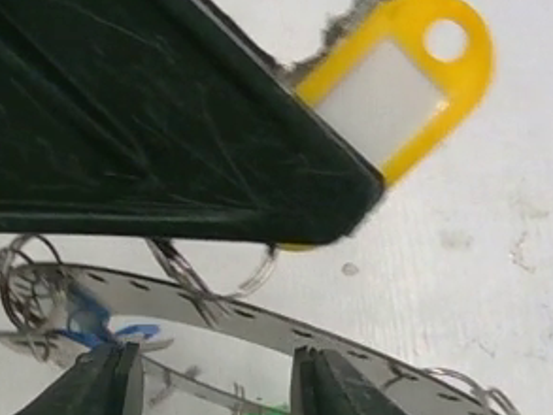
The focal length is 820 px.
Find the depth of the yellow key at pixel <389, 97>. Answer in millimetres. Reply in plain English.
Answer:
The yellow key at pixel <389, 97> lies at roughly 125 millimetres from the camera.
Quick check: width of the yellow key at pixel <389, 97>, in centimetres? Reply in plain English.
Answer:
Width-wise, the yellow key at pixel <389, 97> comes in at 2.7 centimetres.
